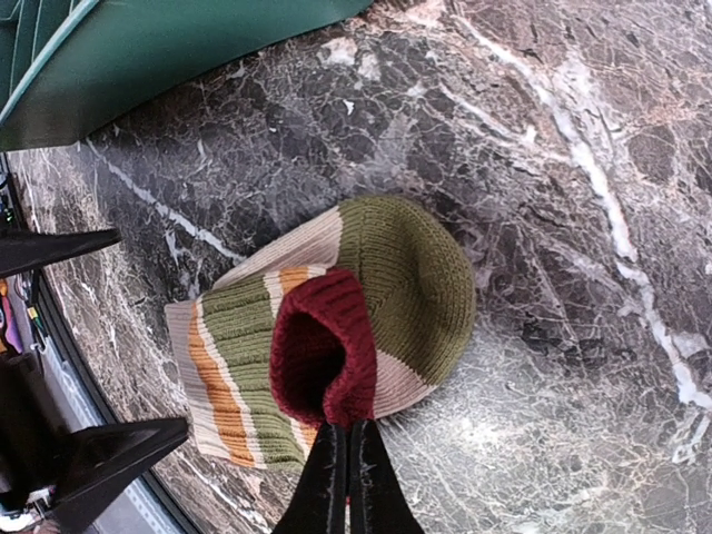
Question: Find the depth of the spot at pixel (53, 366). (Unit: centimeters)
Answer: 36.2 cm

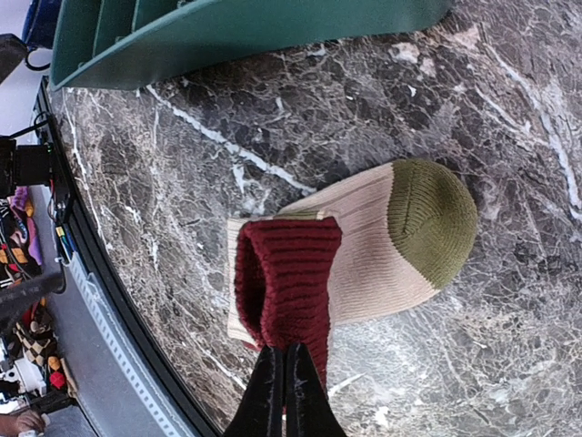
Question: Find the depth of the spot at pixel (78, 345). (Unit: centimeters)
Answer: 43.5 cm

